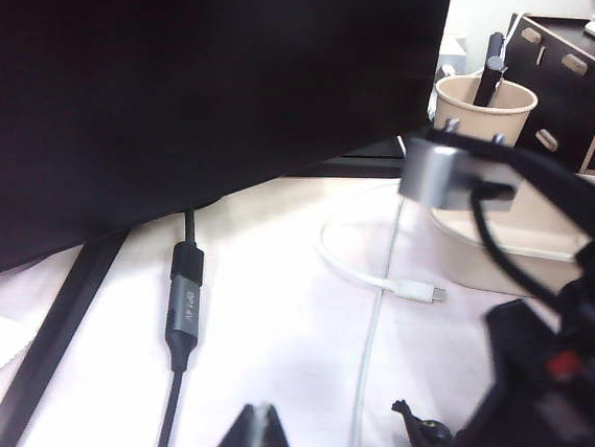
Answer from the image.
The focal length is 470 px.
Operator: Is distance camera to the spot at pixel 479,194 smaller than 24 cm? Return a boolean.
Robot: True
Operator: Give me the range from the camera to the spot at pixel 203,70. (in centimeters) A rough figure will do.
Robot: 26
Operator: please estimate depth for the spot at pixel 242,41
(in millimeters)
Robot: 264
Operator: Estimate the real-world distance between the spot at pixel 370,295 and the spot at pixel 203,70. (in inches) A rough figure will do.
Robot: 7
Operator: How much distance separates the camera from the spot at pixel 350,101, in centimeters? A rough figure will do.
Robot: 34
